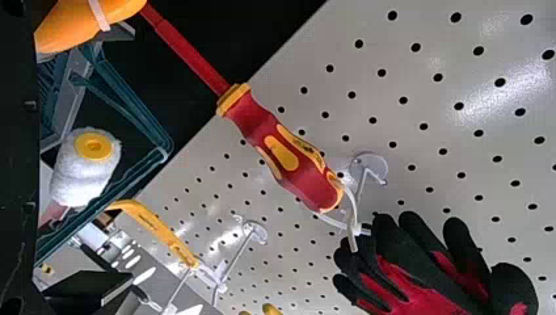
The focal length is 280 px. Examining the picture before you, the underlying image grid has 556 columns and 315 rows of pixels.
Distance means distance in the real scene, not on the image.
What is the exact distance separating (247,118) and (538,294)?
343mm

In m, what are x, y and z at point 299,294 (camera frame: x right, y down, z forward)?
(0.030, 0.196, 0.401)

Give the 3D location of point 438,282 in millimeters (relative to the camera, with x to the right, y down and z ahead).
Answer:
(114, 90, 200)

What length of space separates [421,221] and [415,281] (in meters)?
0.05

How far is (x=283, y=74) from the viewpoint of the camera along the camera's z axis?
0.24 m

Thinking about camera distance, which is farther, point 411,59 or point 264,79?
point 264,79

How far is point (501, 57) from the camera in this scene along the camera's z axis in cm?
19.4

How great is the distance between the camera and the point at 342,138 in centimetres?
26.1

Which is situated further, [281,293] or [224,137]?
[281,293]

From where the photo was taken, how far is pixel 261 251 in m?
0.38

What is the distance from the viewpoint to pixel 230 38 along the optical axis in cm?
28.8

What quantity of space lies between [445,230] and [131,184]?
9.96 inches

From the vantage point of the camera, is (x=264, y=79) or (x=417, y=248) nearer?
(x=417, y=248)

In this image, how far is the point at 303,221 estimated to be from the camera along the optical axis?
1.065 feet

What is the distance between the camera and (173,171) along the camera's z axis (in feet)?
1.14

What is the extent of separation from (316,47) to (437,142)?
0.418 ft

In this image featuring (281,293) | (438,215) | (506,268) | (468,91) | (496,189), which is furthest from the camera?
(281,293)

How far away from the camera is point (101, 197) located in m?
0.22

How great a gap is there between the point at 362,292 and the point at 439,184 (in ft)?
0.39

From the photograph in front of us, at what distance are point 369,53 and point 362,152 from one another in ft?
0.29

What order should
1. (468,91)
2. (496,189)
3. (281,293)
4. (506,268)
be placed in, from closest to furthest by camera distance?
1. (506,268)
2. (468,91)
3. (496,189)
4. (281,293)

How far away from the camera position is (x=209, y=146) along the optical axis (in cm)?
31.0

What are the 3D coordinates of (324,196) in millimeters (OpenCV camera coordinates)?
(29, 25, 178)
